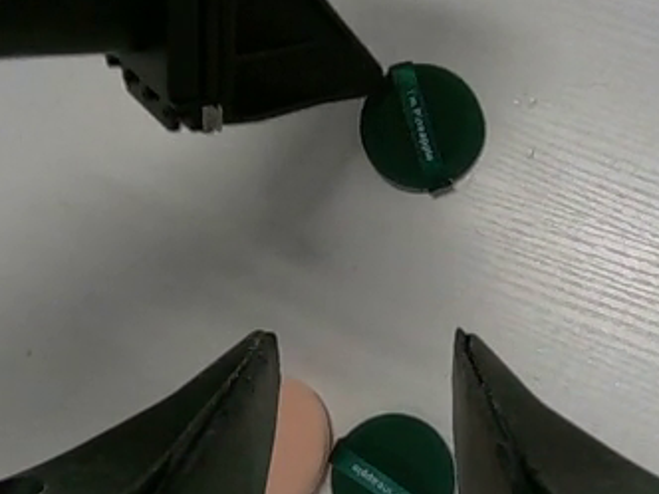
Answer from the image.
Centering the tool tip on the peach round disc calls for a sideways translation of 1.3 inches to the left.
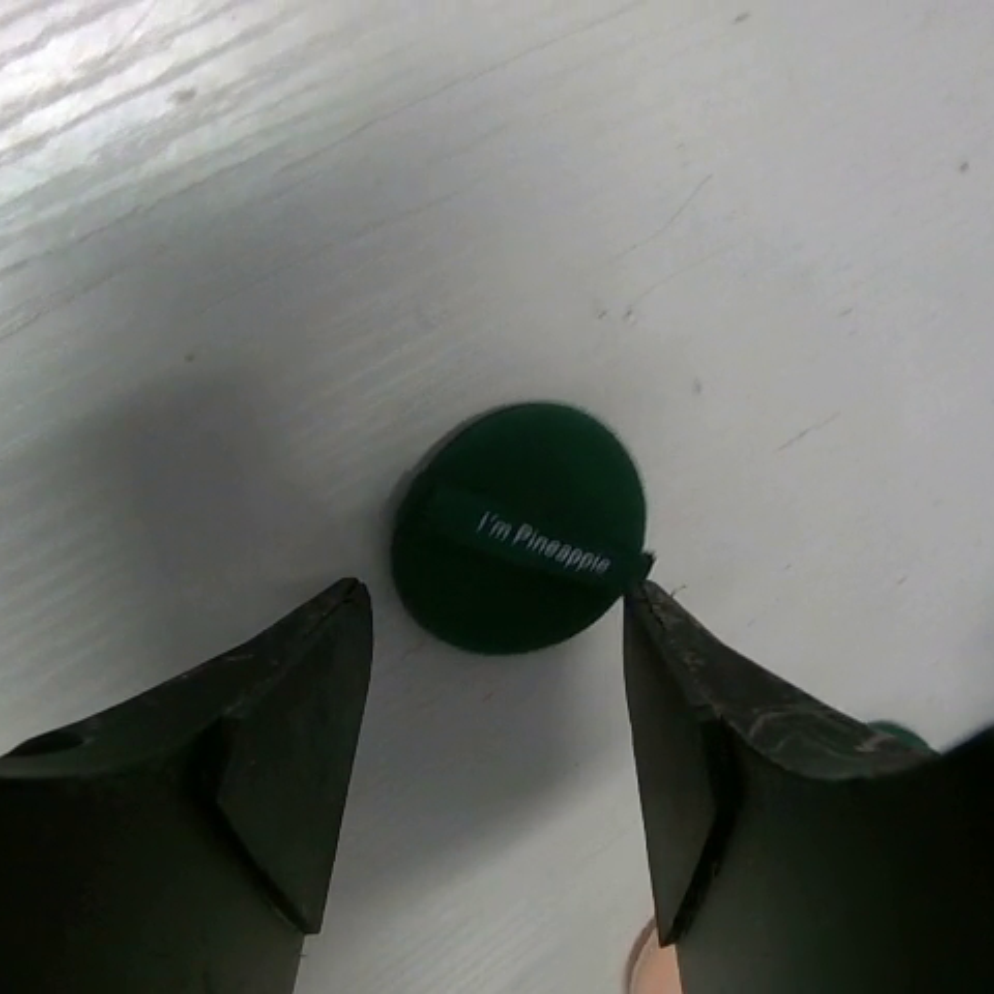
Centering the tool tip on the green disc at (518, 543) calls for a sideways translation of 0.2 inches to the right.
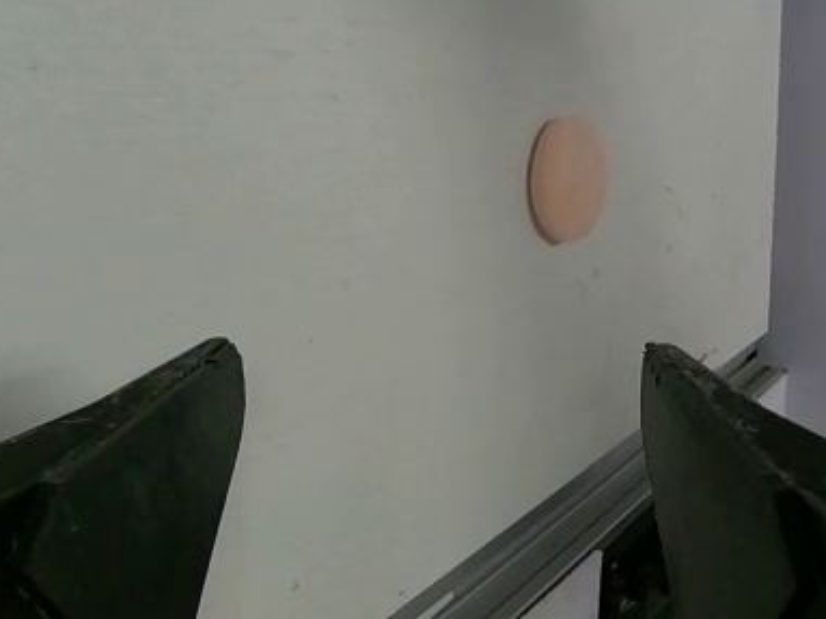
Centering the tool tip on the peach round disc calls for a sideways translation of 2.0 inches to the right.
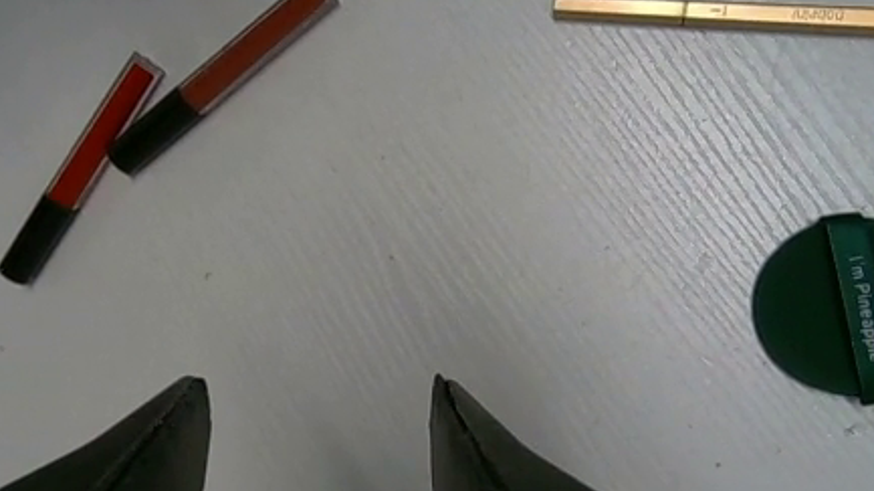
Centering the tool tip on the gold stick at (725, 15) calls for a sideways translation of 4.7 inches to the right.
